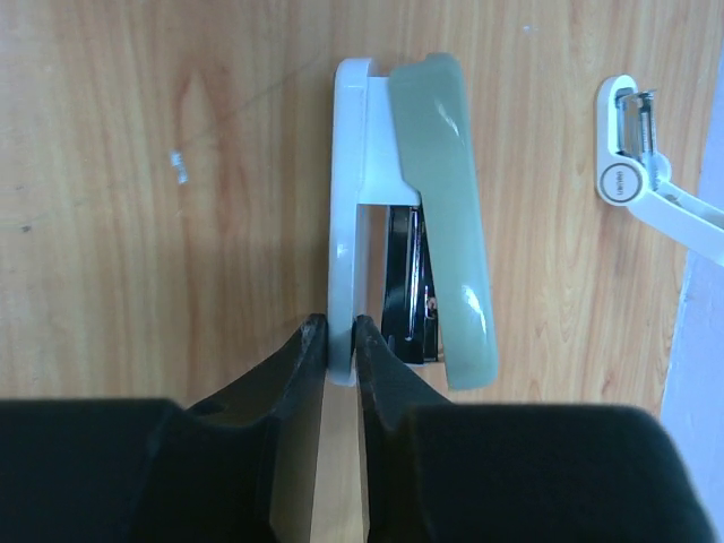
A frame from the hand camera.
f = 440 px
Q1. So is the stapler located at (437, 169) left of the fingers, or right of them?
A1. right

Q2. How far forward, along the gripper's axis, is the stapler located at (437, 169) from the tips of the jaws? Use inches.
A2. 1.0

